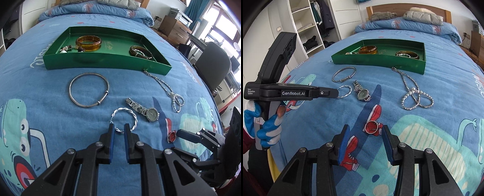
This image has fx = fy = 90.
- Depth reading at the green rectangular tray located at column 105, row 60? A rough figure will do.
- Looks like 163 mm.
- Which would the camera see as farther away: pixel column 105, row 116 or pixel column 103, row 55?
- I think pixel column 103, row 55.
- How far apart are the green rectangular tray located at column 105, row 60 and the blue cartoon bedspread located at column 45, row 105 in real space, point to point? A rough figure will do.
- Roughly 135 mm.
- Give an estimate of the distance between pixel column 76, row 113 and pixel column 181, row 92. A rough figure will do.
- 259 mm or so.
